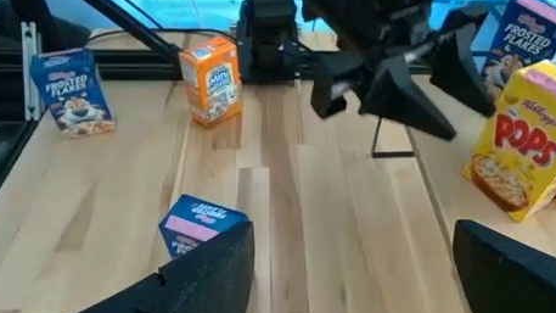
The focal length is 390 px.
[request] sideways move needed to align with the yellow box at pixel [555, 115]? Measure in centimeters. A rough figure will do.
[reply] Right 17 centimeters.
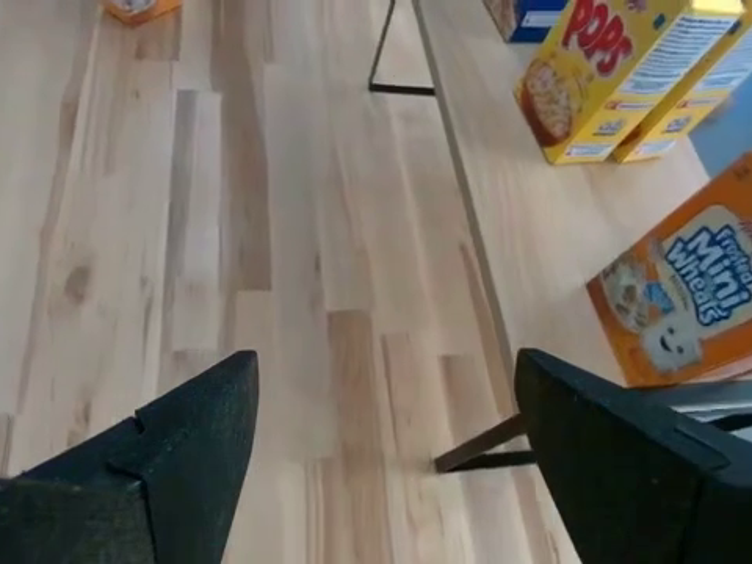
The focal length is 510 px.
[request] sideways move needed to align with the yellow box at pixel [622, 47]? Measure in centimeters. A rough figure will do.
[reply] Right 14 centimeters.
